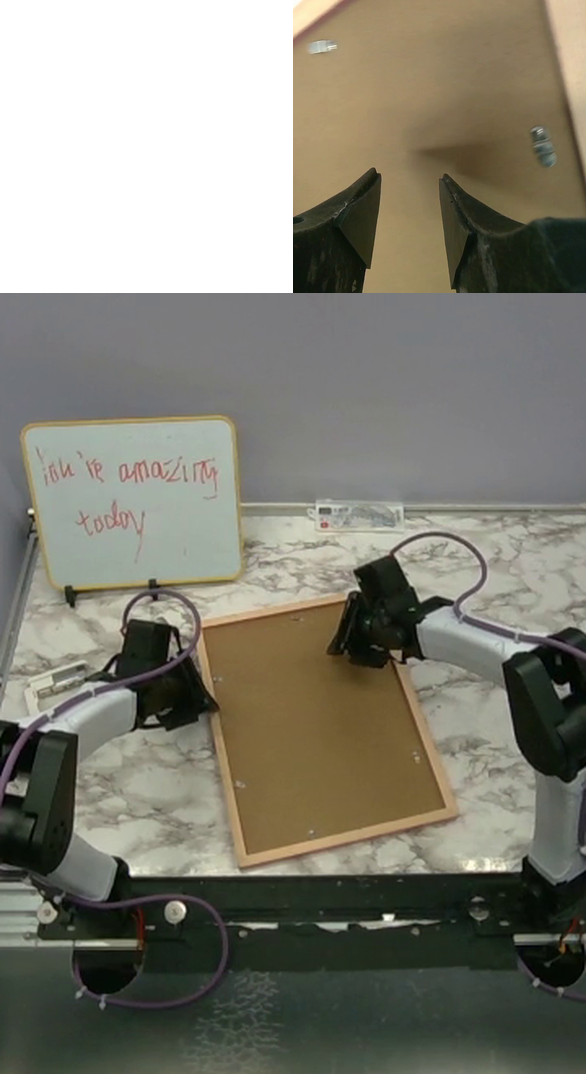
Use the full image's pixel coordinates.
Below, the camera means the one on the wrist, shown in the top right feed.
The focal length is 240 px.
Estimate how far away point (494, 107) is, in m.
0.142
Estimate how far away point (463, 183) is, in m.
0.170
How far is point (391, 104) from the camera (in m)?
0.173
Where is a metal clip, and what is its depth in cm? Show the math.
Position in the image: (544, 147)
Endpoints: (535, 127), (551, 167)
Apparent span = sqrt((551 - 535)**2 + (167 - 127)**2) = 43 px
Physical span ~ 2.6 cm
Depth = focal length * physical span / apparent span = 240 * 2.6 / 43 = 14.5 cm
